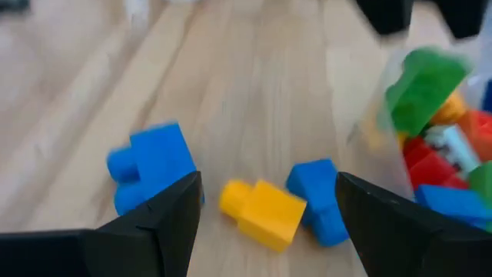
Q: What distance is the small blue block at (x=120, y=161) from the camera at? In centimeters, please.
A: 17.3
Q: how much left or right till im lined up with the small blue block at (x=120, y=161)
In centimeters, please. Use signs: + is left.
A: 10.0
Q: Estimate the left/right move needed to align the gripper with the green block at (x=436, y=70). In centimeters, please. Positive means left.
A: -12.1
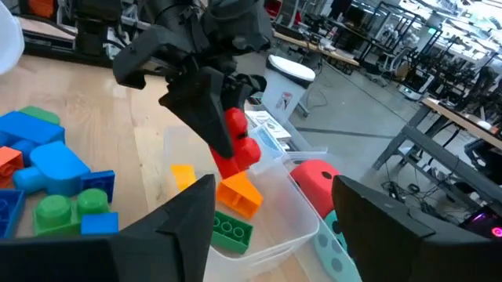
Q: What distance is the red block at (x=314, y=173) from the camera at? In centimeters, please.
A: 37.7
Q: how much left or right till im lined up with the small green block at (x=58, y=211)
In centimeters, please. Use signs: + is left.
A: 19.6
Q: Estimate the left/right move needed to align the gripper with the red block at (x=314, y=173). In centimeters, please. Use signs: + is left.
A: -8.0
